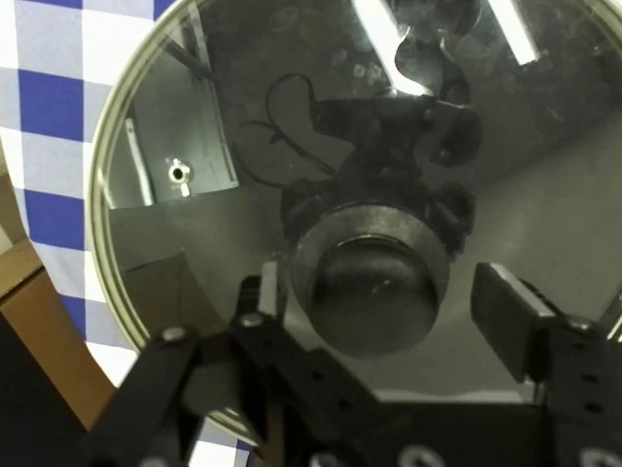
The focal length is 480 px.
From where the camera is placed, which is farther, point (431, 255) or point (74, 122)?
point (74, 122)

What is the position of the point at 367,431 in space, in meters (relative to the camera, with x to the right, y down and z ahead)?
(0.009, 0.033, 0.079)

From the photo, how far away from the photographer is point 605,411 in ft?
0.287

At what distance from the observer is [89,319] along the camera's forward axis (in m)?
0.361

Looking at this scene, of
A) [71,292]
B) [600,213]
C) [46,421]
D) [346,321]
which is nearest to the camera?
[346,321]

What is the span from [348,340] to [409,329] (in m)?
0.020

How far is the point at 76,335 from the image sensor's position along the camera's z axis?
650 millimetres

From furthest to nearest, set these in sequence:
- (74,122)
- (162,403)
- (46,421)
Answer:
1. (46,421)
2. (74,122)
3. (162,403)

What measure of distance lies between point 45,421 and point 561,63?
2.071 feet

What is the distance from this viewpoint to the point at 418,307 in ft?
0.506

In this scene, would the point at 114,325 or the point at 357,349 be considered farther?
the point at 114,325

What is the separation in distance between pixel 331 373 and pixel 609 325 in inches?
6.22

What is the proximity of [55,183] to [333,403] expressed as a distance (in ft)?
0.995

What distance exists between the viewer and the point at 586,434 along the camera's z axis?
0.261 ft

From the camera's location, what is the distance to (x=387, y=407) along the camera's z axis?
86mm

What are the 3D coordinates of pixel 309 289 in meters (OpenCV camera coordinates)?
(-0.001, 0.019, 0.160)

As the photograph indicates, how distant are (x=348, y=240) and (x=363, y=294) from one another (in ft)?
0.063

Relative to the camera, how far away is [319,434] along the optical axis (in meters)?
0.084

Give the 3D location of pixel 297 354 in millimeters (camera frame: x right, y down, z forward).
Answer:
(-3, 26, 103)

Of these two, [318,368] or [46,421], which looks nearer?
[318,368]

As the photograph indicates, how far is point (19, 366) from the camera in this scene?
0.554 metres

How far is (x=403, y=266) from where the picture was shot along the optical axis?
0.155 meters
